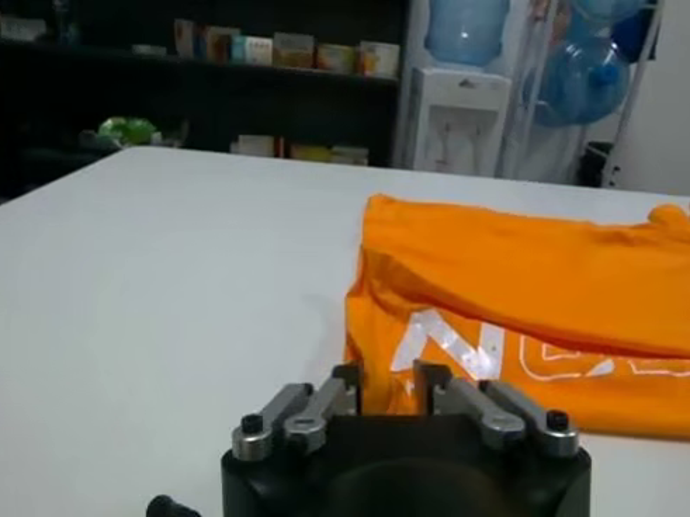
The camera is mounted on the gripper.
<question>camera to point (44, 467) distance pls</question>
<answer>Around 0.187 m</answer>
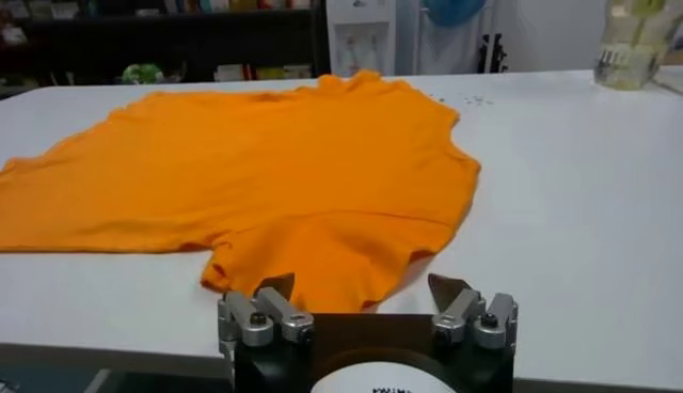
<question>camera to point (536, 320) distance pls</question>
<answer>Around 0.208 m</answer>
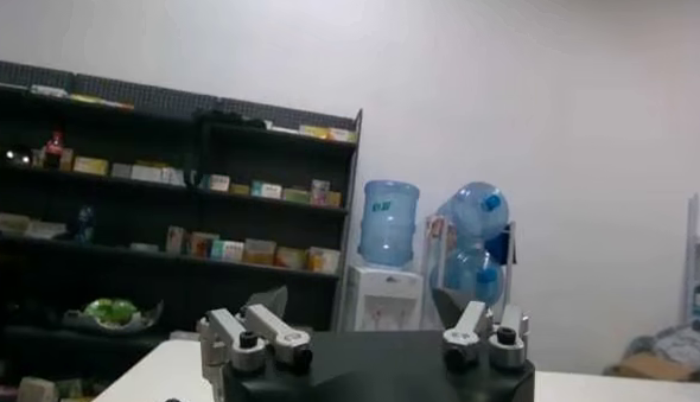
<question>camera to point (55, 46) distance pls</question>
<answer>Around 1.990 m</answer>
